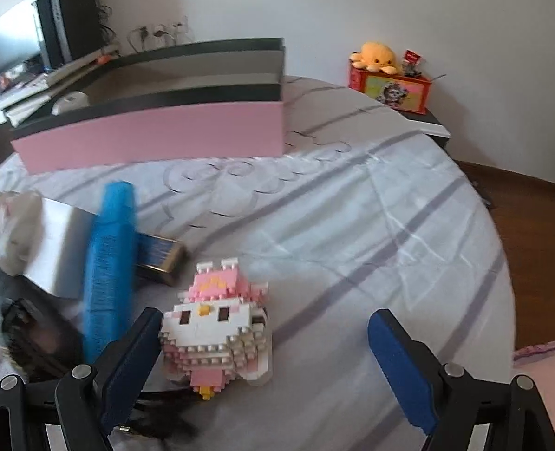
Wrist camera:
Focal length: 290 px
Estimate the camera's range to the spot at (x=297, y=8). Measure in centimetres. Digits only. 94.7
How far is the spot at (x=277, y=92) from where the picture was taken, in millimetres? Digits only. 180
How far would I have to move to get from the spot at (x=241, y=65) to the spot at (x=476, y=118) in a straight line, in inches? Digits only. 57.6
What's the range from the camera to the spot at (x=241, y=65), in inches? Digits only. 14.2
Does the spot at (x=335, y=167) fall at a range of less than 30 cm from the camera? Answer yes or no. yes
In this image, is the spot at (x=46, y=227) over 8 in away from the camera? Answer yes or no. no
